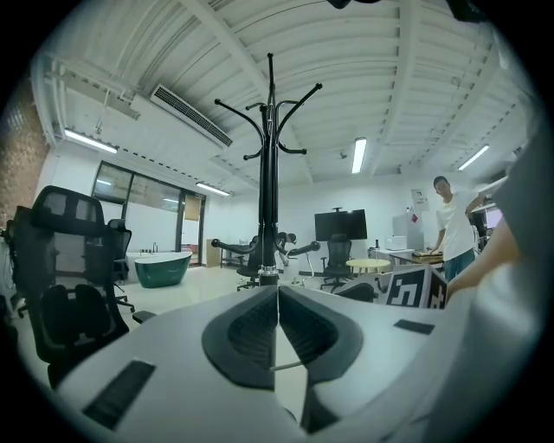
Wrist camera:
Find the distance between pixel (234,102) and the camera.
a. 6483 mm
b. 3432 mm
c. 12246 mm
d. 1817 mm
d.
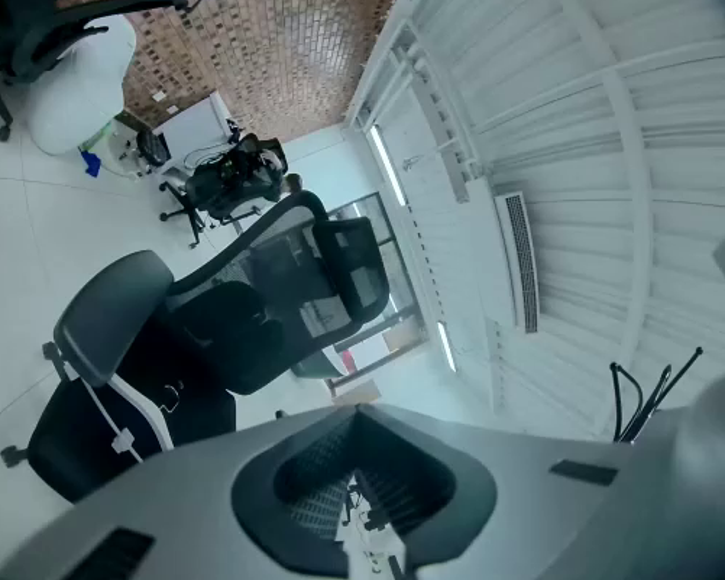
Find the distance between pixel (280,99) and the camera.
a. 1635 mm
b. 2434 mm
b.
